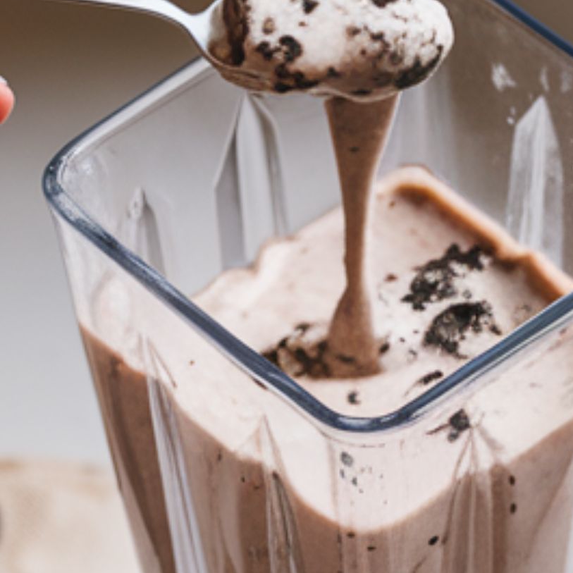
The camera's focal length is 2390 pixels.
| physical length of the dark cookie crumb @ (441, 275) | 2.6 centimeters |
